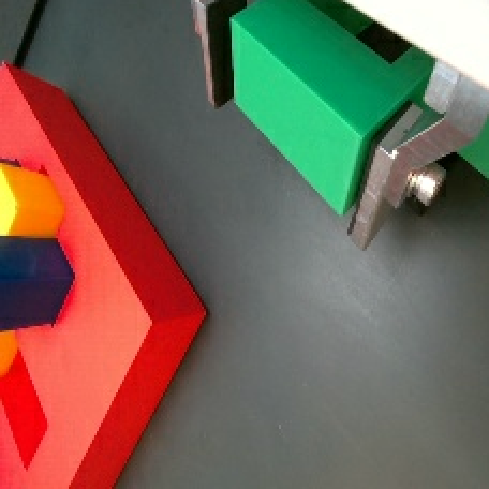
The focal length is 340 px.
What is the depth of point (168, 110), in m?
0.26
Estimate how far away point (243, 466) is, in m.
0.21
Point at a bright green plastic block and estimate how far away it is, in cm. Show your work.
Location: (301, 73)
Edge pixels: (235, 39), (376, 129)
Size in the image = sqrt((376 - 235)^2 + (129 - 39)^2) = 167 px
Real size ≈ 5.9 cm
Distance = focal length * real size / size in the image = 340 * 5.9 / 167 = 12.0 cm
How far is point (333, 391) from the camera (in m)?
0.19
